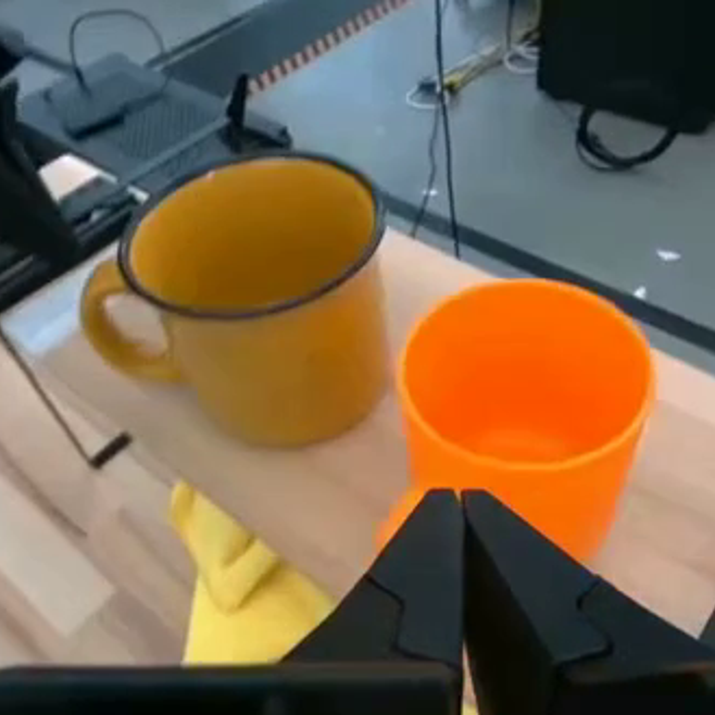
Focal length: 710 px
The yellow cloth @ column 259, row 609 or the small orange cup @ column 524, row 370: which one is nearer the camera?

I'd say the small orange cup.

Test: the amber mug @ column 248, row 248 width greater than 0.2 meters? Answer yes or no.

No

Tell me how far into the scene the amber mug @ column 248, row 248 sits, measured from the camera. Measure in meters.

0.336 meters.

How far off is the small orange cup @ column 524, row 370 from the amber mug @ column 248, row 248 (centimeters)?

The distance is about 14.4 centimeters.

